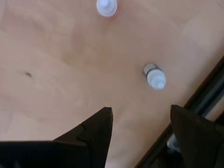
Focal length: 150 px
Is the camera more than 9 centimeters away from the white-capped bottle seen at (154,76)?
yes
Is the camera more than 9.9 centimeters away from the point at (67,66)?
yes
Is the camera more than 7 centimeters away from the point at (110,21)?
yes
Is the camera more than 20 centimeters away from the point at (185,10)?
no
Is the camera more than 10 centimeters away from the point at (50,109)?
yes
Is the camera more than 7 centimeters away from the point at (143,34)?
yes
